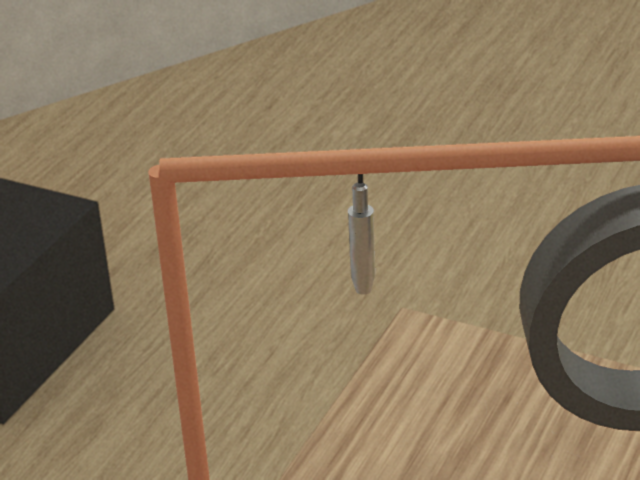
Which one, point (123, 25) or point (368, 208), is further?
point (123, 25)

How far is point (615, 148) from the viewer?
522mm

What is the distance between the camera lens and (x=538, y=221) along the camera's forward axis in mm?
2752

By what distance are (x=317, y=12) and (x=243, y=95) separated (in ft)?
1.27

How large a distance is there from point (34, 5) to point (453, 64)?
35.53 inches

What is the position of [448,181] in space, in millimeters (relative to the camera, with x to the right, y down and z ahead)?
(246, -112, 2878)

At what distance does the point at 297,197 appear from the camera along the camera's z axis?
9.368ft

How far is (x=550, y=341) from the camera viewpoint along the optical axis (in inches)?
21.33

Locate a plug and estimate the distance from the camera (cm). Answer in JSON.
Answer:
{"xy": [361, 240], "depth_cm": 53.8}

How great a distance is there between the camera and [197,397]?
22.97 inches

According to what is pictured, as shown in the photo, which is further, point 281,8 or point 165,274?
point 281,8

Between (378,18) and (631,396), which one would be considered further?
(378,18)

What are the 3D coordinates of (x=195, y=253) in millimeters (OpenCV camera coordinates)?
(-225, 24, 2716)

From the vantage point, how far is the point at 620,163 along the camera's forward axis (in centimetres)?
290.4

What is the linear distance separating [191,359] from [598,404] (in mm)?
154

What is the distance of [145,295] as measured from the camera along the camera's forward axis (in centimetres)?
261.7

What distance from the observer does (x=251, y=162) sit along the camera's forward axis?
1.716 feet

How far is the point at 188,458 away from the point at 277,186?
2.30 meters
